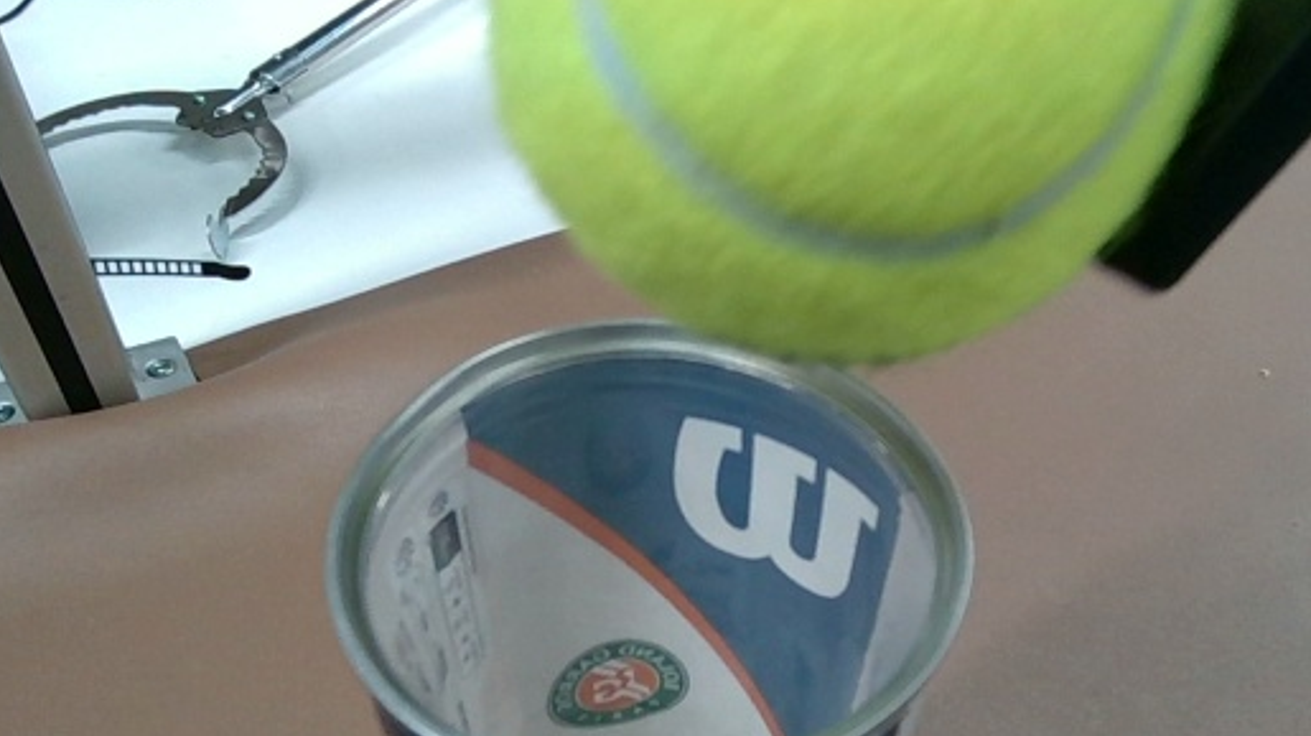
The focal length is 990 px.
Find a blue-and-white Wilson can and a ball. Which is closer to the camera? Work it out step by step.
Blue-and-white Wilson can: pixel (650, 569), depth ≈ 16.0 cm
Ball: pixel (843, 85), depth ≈ 7.4 cm
Comparison: 7.4 < 16.0
Closer: ball
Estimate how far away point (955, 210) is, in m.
0.081
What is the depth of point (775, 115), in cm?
7.6
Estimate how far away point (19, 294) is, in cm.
34.3
